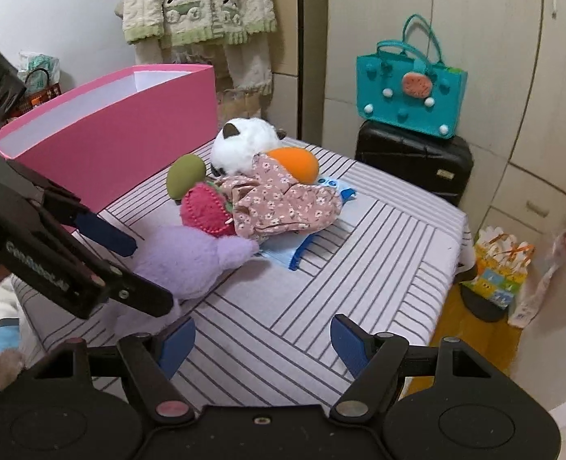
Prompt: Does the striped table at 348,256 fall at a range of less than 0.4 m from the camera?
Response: yes

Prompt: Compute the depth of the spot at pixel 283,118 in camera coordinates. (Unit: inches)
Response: 53.2 in

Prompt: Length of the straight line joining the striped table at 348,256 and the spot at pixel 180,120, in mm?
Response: 268 mm

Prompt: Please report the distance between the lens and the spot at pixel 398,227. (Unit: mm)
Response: 294 mm

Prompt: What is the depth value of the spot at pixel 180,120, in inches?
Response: 14.2 in

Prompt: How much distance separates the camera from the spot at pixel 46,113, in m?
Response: 0.337 m

